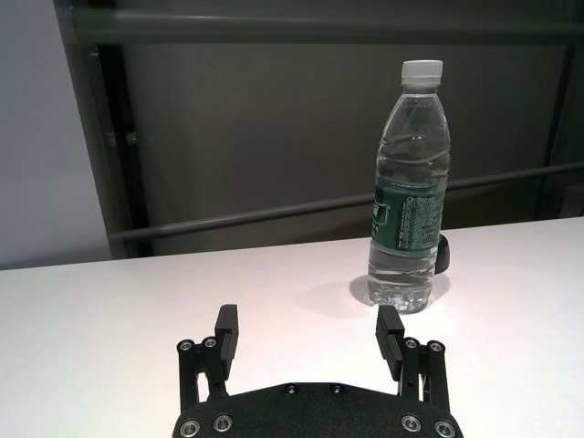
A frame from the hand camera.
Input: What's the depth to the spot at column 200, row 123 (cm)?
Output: about 80.2 cm
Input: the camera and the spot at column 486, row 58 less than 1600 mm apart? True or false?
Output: true
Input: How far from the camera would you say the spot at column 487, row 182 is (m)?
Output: about 0.933 m
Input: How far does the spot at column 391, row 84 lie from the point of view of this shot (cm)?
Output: about 91.3 cm
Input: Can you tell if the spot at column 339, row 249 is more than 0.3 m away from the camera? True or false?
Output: true
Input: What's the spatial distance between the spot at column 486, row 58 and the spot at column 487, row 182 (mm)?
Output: about 353 mm
